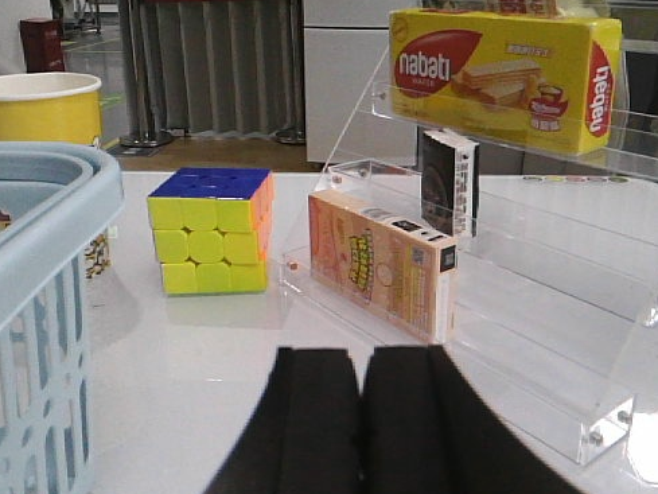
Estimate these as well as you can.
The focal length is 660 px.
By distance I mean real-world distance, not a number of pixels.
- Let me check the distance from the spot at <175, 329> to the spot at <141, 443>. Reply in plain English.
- The distance separating the spot at <175, 329> and the spot at <141, 443> is roughly 13.8 cm.
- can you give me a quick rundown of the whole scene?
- a dark gripper is reaching over a white tabletop with a puzzle cube, a pale blue plastic basket and a yellow tub on the left. on the right there's a clear tiered rack holding a few packaged items, including a yellow nabati wafer box on top. a curtain and some furniture are visible in the background.
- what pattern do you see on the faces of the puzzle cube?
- each face is split into a grid of smaller squares.
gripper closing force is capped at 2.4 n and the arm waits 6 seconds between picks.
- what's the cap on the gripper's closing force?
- the closing force is capped at 2.4 n.
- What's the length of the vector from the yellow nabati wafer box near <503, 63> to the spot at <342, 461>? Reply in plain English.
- The estimated distance from the spot at <342, 461> to the yellow nabati wafer box near <503, 63> is 44.8 cm.
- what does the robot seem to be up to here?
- probably picking or shelving items
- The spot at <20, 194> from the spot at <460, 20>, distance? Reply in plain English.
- In the real scene, the spot at <20, 194> and the spot at <460, 20> are separated by 33.7 cm, point to point.
